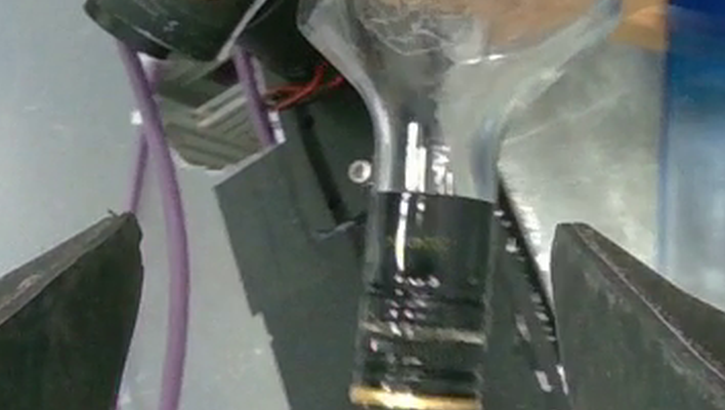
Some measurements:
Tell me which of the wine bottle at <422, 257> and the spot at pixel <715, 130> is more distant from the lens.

spot at pixel <715, 130>

